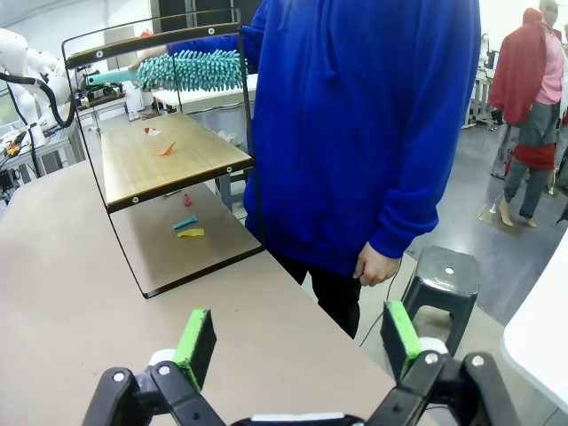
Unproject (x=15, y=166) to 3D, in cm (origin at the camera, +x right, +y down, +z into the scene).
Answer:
(-178.0, -36.3, 154.6)

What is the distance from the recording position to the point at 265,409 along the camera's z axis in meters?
0.297

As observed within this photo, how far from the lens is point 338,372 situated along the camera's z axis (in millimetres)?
331

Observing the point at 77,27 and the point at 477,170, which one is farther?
the point at 77,27

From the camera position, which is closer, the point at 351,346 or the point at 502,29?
the point at 351,346

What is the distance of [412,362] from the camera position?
98 mm

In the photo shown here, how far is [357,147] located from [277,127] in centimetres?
15.3

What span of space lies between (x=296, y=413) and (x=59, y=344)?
1.136 feet

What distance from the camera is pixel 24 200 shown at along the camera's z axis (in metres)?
0.761

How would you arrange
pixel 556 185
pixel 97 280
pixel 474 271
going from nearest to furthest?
pixel 97 280 < pixel 474 271 < pixel 556 185

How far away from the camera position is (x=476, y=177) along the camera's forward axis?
2.558 metres

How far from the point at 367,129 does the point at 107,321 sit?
0.476 meters

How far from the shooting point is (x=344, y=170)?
0.497 metres

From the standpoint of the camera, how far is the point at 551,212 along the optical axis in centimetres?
196.9

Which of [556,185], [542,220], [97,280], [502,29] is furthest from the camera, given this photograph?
[502,29]

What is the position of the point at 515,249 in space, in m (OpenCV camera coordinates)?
(1.499, 0.185, 1.688)

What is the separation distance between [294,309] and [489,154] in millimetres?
3588

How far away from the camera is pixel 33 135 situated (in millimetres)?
1569

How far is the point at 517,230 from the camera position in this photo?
72.65 inches

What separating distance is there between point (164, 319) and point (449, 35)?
0.537m

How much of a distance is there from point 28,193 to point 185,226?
0.682 m

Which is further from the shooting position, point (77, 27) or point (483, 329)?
point (77, 27)

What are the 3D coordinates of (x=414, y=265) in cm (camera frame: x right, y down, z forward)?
(71.7, 24.7, 165.9)
